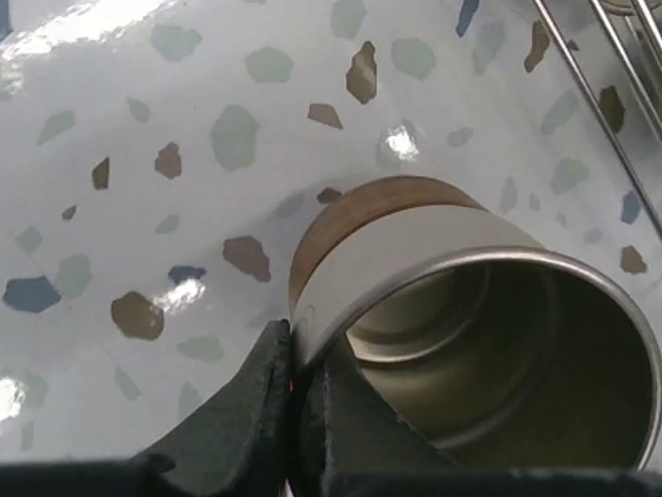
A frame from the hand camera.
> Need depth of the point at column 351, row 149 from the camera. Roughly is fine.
22 cm
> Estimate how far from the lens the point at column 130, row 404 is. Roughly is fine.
21 cm
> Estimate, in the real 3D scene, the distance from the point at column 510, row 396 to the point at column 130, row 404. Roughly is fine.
13 cm
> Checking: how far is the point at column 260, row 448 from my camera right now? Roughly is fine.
8 cm
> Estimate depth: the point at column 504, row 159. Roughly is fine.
24 cm
